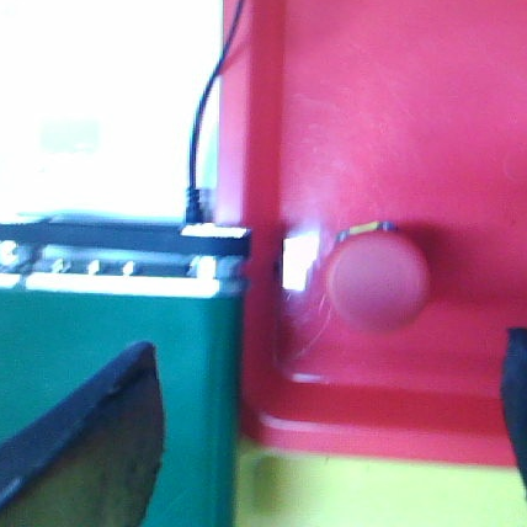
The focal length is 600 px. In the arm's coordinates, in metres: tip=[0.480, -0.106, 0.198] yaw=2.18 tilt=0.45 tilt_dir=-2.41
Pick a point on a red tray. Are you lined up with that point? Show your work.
Red tray: pixel (509, 99)
Going straight down, the gripper lands at: (355, 334)
Gap right in the picture ≈ 0.071 m
Gap up in the picture ≈ 0.099 m
Picture right, in the arm's axes = (cos(yaw), sin(yaw)) = (cos(2.18), sin(2.18)) = (-0.572, 0.820)
Picture up, in the arm's axes = (-sin(yaw), cos(yaw)) = (-0.820, -0.572)
Move = gap right × picture right + gap up × picture up = 0.071 × (-0.572, 0.820) + 0.099 × (-0.820, -0.572) = (-0.122, 0.002) m
Goal = tip + move = (0.480, -0.106) + (-0.122, 0.002) = (0.358, -0.104) m
Length of the move = √((-0.122)² + 0.002²) = 0.122 m
Lined up (within 0.02 m)? 0.122 ≥ 0.02, so no
